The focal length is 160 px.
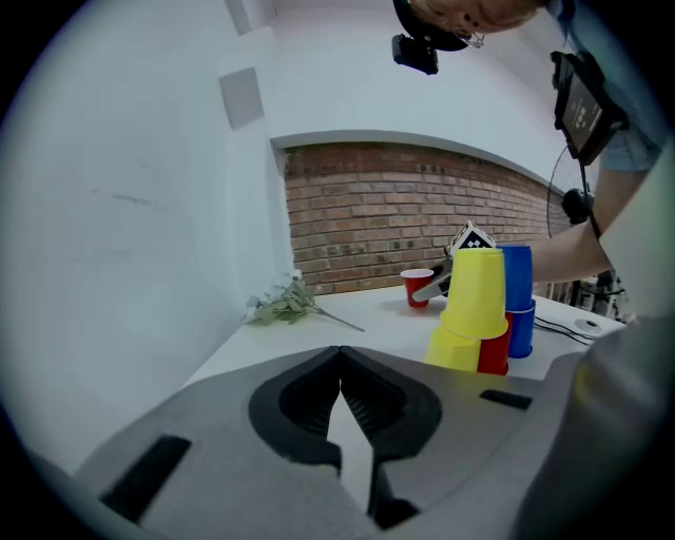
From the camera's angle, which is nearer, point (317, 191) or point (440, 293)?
point (440, 293)

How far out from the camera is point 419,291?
0.303 meters

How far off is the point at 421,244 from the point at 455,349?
2.518 ft

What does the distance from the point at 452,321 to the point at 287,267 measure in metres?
0.640

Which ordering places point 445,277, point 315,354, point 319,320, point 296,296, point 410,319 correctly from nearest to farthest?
point 315,354
point 445,277
point 410,319
point 319,320
point 296,296

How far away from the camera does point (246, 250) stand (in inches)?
20.45

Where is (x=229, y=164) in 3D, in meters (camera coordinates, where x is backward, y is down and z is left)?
(-0.465, -0.401, 0.408)

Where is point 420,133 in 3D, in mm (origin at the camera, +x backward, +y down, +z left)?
(-554, -638, -383)

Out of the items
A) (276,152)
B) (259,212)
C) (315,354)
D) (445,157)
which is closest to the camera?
(315,354)

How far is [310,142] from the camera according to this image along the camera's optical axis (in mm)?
609

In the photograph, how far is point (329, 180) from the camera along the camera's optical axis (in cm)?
70.3

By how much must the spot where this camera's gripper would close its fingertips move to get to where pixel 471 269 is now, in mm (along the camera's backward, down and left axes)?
(-9, -54, -113)

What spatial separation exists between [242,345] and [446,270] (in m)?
0.436

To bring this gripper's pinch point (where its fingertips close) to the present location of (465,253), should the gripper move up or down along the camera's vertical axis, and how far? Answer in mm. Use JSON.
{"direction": "up", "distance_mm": 69}

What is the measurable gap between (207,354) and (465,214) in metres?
1.303

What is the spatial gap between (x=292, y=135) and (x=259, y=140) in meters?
0.142

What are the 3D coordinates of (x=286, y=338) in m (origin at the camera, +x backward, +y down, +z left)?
(-0.299, 0.137, 0.104)

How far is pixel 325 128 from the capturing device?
53.0 centimetres

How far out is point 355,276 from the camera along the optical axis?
2.515 ft

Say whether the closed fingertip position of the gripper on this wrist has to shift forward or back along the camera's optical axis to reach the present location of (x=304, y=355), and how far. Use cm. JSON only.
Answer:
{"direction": "back", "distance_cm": 2.0}

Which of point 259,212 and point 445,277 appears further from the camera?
point 259,212

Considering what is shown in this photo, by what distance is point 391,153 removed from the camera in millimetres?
701

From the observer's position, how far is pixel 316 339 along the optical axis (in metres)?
0.288

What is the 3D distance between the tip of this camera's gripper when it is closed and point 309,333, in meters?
0.224

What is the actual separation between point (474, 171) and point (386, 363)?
1277 mm

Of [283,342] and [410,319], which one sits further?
[410,319]

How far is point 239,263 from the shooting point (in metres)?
0.520
